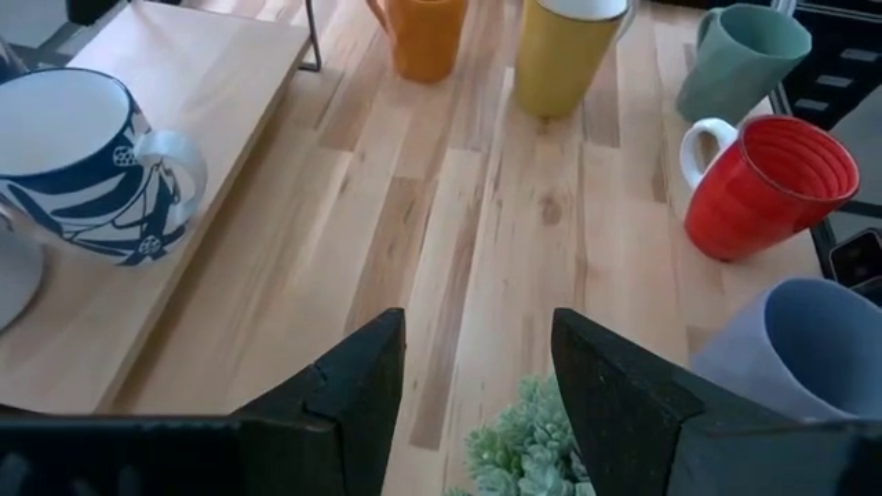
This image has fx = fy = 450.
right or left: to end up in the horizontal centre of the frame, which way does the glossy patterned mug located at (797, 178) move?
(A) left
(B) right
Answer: A
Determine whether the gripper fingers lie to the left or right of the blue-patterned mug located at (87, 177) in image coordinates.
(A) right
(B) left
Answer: A
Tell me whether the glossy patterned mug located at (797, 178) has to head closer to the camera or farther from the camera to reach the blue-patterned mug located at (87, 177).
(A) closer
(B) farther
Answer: A
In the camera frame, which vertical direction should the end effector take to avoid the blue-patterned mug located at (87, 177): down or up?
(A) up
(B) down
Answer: B
